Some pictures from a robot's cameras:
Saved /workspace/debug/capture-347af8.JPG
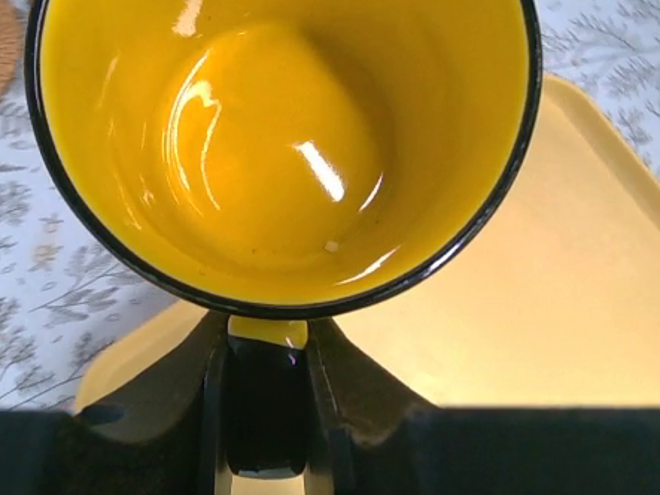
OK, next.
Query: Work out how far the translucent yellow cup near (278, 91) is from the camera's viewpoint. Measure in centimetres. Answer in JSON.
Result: {"value_cm": 14.5}
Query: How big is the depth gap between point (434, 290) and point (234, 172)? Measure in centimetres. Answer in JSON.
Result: {"value_cm": 15.3}
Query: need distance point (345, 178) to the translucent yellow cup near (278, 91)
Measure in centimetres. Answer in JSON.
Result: {"value_cm": 2.7}
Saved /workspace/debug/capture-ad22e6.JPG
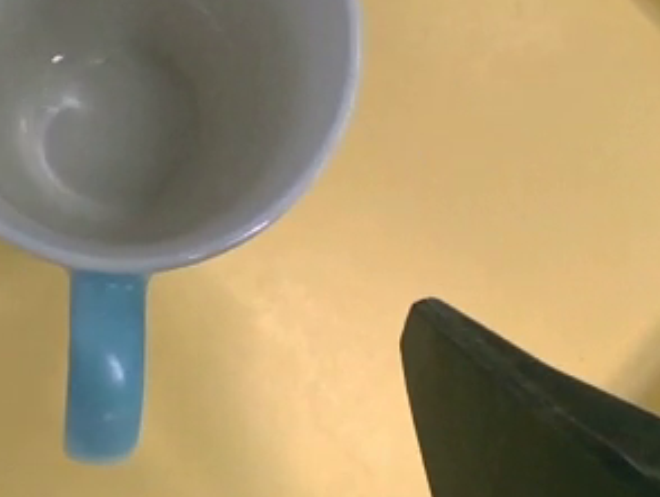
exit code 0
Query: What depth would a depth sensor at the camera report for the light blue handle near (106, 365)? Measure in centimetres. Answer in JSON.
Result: {"value_cm": 14.8}
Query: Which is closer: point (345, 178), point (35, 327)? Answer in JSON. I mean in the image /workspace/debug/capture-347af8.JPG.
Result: {"value": "point (345, 178)"}
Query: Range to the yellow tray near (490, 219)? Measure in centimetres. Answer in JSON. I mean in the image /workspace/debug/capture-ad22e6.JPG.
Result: {"value_cm": 26.6}
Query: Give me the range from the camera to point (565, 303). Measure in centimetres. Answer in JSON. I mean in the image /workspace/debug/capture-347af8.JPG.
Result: {"value_cm": 30.2}
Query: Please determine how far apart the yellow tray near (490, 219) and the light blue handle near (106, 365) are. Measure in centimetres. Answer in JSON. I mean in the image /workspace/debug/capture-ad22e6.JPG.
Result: {"value_cm": 14.8}
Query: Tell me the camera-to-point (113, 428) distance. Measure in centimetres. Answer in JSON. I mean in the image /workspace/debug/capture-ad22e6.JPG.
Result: {"value_cm": 15.1}
